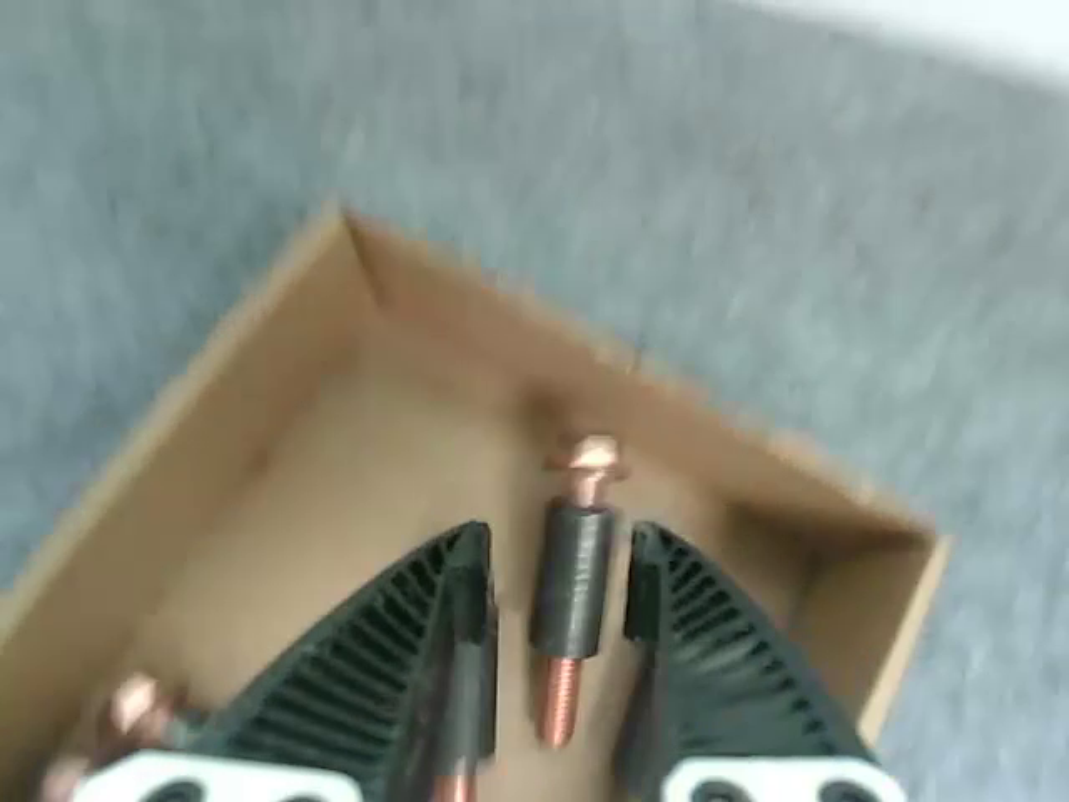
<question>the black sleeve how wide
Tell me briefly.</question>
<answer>Roughly 0.6 inches.</answer>
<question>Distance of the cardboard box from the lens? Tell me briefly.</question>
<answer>Approximately 7.1 inches.</answer>
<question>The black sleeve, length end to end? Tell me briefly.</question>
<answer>Roughly 1.4 inches.</answer>
